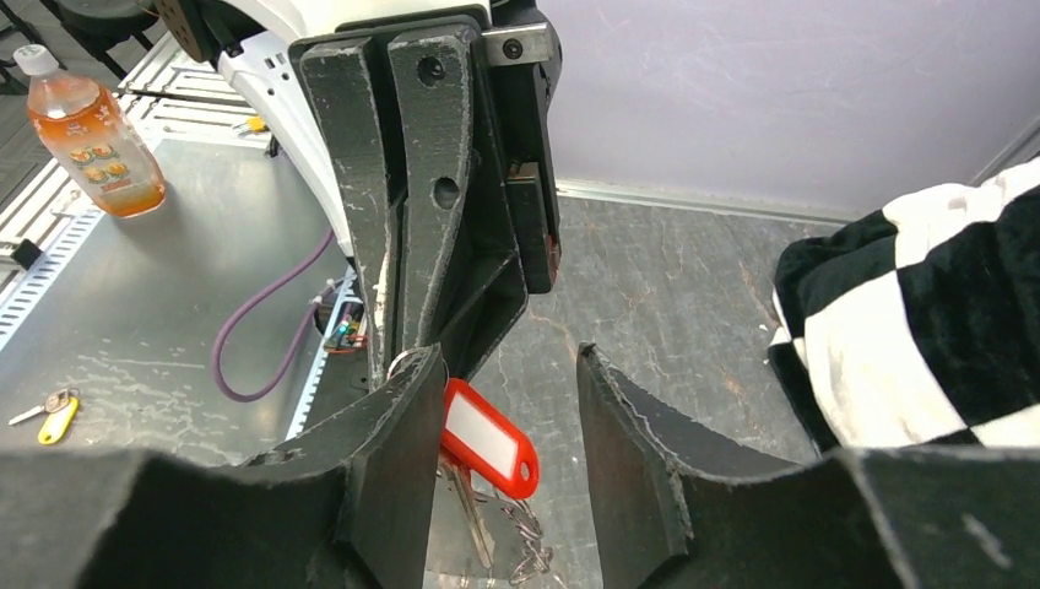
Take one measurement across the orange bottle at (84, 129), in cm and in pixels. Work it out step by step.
Actual span ≈ 8.5 cm
Opposite edges: (52, 152), (118, 106)
Span in the image = √((118 − 52)² + (152 − 106)²) = 80 px
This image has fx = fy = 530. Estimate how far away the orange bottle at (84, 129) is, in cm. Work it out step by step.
Depth = focal length × actual span ÷ span in the image = 530 × 8.5 ÷ 80 = 56.3 cm
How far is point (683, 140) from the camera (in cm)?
74.5
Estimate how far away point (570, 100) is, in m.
0.72
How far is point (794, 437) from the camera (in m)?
0.56
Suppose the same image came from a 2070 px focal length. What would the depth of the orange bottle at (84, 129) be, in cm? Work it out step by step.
Depth = focal length × actual span ÷ span in the image = 2070 × 8.5 ÷ 80 = 219.9 cm
